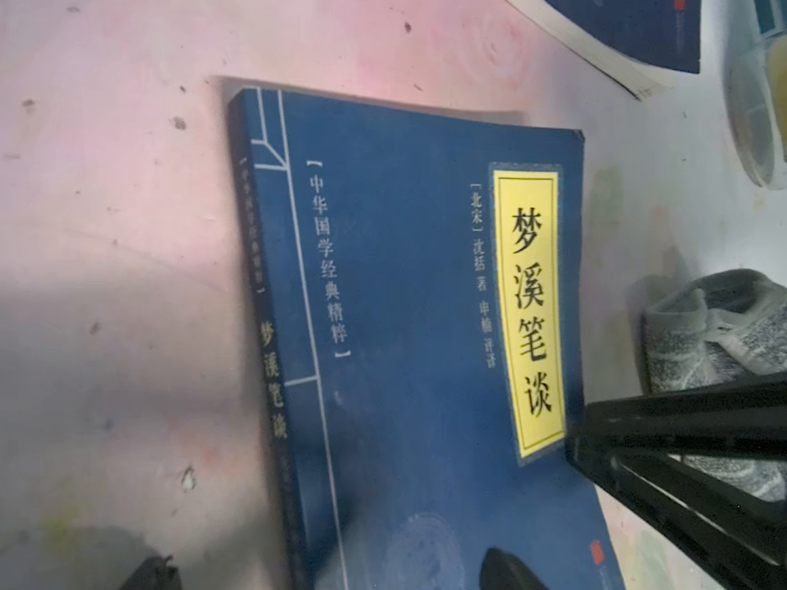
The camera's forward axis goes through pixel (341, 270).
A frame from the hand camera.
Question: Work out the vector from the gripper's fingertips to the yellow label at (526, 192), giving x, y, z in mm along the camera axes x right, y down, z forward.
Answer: 69, -87, 64

